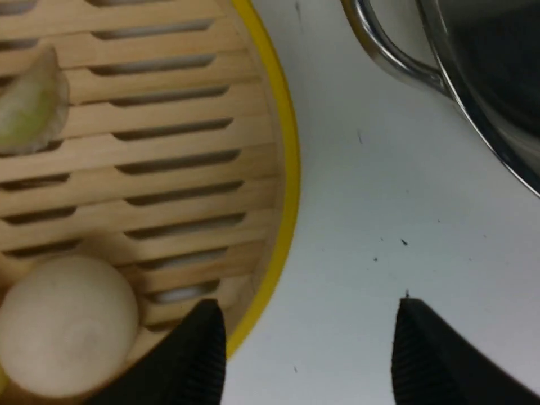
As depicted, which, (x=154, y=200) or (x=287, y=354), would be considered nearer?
(x=154, y=200)

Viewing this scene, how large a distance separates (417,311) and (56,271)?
0.143 m

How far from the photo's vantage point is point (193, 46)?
0.227 metres

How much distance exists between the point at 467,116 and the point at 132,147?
5.54 inches

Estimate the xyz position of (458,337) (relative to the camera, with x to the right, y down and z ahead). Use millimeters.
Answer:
(35, 25, 91)

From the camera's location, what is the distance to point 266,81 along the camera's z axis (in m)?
0.201

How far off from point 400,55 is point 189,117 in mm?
95

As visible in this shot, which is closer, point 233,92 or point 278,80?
point 278,80

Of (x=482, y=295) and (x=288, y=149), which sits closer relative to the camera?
(x=288, y=149)

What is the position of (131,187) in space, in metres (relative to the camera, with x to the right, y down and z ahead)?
(-0.061, -0.007, 0.227)

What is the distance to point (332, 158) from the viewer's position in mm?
265

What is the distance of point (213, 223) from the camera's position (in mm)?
236

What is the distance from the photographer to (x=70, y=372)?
191mm

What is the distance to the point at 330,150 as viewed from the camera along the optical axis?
0.867 ft

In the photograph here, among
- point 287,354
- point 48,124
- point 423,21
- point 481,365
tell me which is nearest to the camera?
point 481,365

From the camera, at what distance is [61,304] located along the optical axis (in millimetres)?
190

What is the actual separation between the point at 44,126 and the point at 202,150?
0.064 meters

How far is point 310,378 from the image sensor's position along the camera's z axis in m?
0.270

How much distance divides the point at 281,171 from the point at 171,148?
5.4 centimetres

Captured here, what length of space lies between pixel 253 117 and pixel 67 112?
3.09 inches

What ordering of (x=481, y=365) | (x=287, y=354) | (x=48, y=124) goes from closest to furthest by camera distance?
(x=481, y=365), (x=48, y=124), (x=287, y=354)

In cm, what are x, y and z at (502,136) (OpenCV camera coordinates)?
(9.2, -2.6, 19.8)

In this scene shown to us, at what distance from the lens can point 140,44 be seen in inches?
8.83
